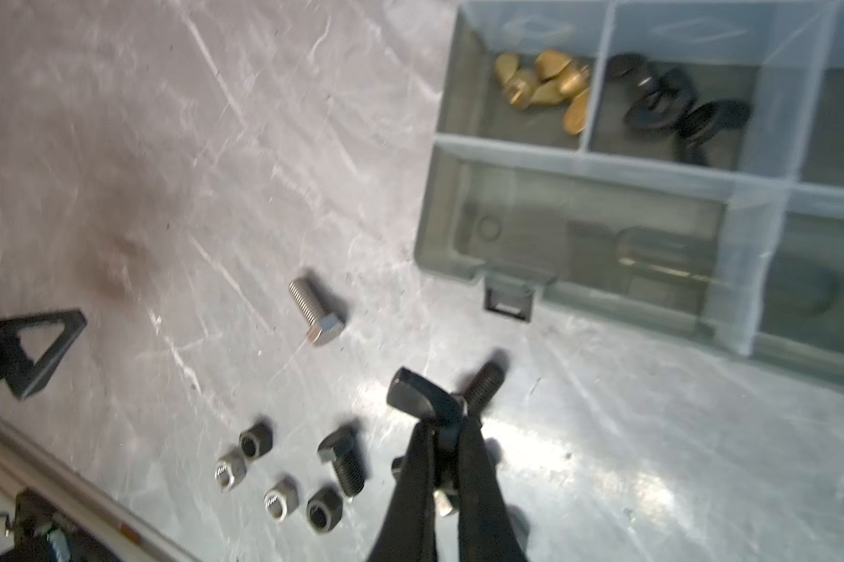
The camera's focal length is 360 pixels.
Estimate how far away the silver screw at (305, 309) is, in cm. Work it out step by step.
True span ≈ 4.9 cm
Edge pixels: (289, 290), (332, 339)
Span in pixels = √((332 - 289)² + (339 - 290)²) = 65 px
Depth = focal length × true span / span in pixels = 360 × 4.9 / 65 = 27.1 cm
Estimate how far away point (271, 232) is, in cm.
29.7
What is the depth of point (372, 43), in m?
0.260
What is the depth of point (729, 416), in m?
0.183
